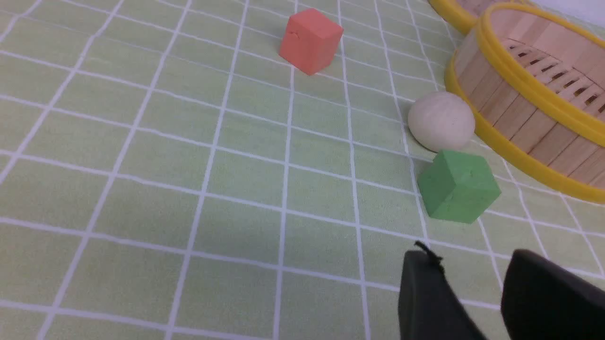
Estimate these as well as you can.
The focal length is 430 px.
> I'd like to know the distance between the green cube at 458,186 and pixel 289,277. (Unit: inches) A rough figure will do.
5 inches
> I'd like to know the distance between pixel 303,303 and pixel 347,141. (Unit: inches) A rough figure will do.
5 inches
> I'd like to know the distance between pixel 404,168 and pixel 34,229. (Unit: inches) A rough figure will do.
9 inches
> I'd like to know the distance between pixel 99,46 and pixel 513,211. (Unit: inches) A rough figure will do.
13 inches
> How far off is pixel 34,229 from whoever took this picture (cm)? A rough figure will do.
20 centimeters
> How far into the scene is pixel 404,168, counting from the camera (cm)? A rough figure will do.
32 centimeters
